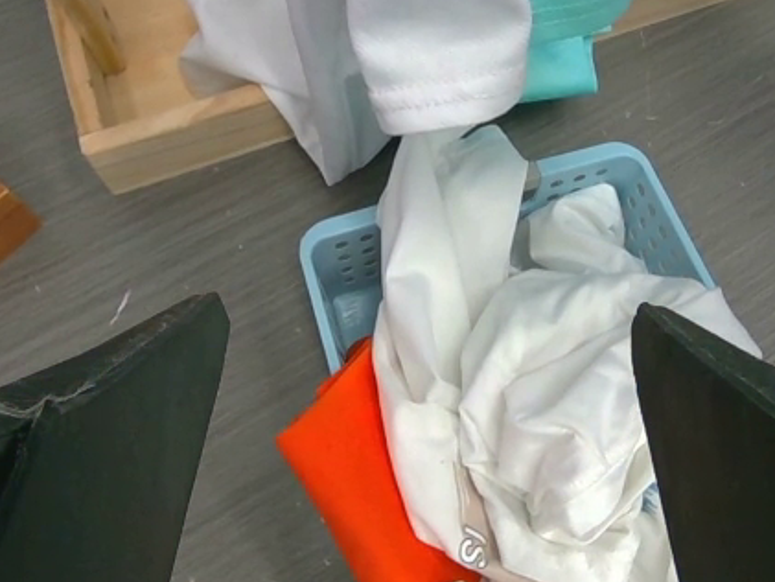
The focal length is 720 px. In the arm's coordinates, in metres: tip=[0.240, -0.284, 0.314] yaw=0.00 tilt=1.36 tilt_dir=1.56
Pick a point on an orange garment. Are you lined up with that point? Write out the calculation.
Orange garment: pixel (367, 498)
Spot straight below the gripper: (408, 468)
Gap right in the picture ≈ -0.017 m
Gap up in the picture ≈ -0.012 m
Picture right, in the arm's axes = (cos(yaw), sin(yaw)) = (cos(0.00), sin(0.00)) = (1.000, 0.000)
Picture up, in the arm's axes = (-sin(yaw), cos(yaw)) = (0.000, 1.000)
Move = gap right × picture right + gap up × picture up = -0.017 × (1.000, 0.000) + (-0.012) × (0.000, 1.000) = (-0.017, -0.012) m
Target = tip + move = (0.240, -0.284) + (-0.017, -0.012) = (0.223, -0.296) m
Length of the move = √((-0.017)² + (-0.012)²) = 0.021 m
Lined up (within 0.02 m)? 0.021 ≥ 0.02, so no
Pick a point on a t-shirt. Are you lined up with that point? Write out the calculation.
T-shirt: pixel (577, 396)
Spot straight below the gripper: (408, 468)
Gap right in the picture ≈ 0.071 m
Gap up in the picture ≈ 0.025 m
Picture right, in the arm's axes = (cos(yaw), sin(yaw)) = (cos(0.00), sin(0.00)) = (1.000, 0.000)
Picture up, in the arm's axes = (-sin(yaw), cos(yaw)) = (0.000, 1.000)
Move = gap right × picture right + gap up × picture up = 0.071 × (1.000, 0.000) + 0.025 × (0.000, 1.000) = (0.071, 0.025) m
Target = tip + move = (0.240, -0.284) + (0.071, 0.025) = (0.311, -0.259) m
Length of the move = √(0.071² + 0.025²) = 0.075 m
Lined up (within 0.02 m)? 0.075 ≥ 0.02, so no
